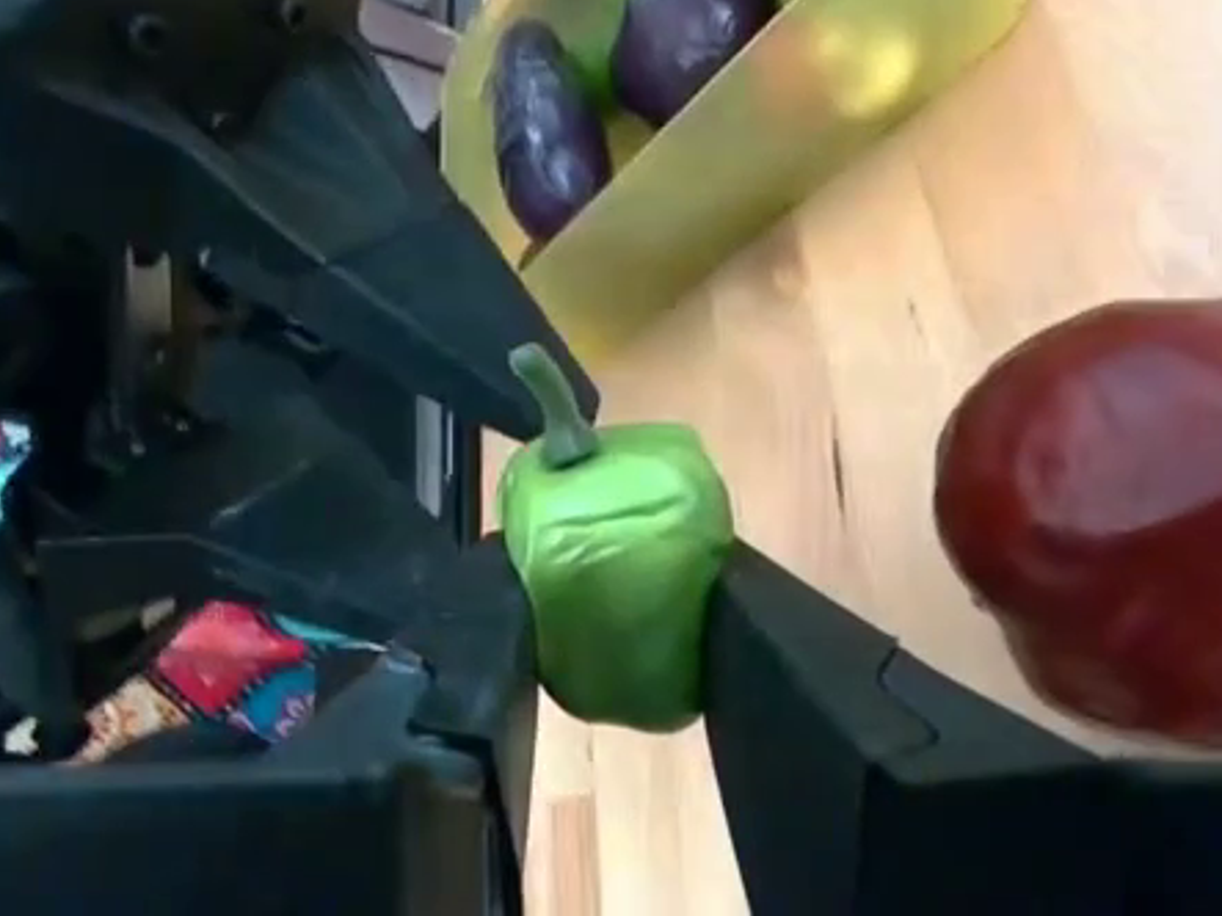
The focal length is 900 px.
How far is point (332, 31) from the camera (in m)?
0.13
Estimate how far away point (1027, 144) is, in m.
0.24
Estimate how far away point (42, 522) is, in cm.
15.1
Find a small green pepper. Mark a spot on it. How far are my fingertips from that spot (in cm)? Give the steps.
Where the fingertips would meet: at (627, 575), depth ~ 10.9 cm
Small green pepper: at (613, 566), depth ~ 8.6 cm
Forward = object depth - fingertip depth = 8.6 - 10.9 = -2.3 cm
Right of the fingertips ~ -0.3 cm
Down from the fingertips ~ -0.5 cm
Total distance = sqrt(forward**2 + right**2 + down**2) = sqrt((-2.3)**2 + (-0.3)**2 + (-0.5)**2) = 2.4 cm
